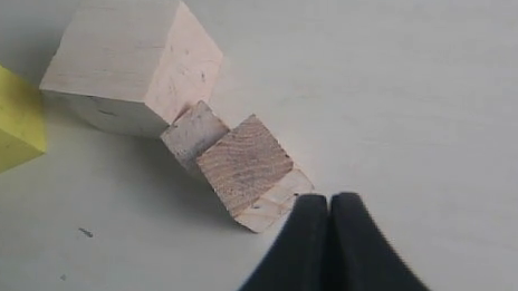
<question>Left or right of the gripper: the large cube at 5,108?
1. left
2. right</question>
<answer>1</answer>
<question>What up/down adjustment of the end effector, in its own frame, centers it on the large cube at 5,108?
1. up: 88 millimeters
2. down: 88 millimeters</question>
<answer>2</answer>
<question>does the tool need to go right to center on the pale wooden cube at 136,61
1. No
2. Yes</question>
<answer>1</answer>
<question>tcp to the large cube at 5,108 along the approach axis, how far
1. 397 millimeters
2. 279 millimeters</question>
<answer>2</answer>
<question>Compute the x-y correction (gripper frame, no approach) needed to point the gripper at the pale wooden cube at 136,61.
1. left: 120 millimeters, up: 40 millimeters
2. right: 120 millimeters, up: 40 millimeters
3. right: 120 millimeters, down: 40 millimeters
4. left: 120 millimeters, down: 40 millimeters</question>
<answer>4</answer>
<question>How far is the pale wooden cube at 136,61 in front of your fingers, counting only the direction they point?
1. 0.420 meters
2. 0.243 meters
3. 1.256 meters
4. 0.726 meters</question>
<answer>2</answer>
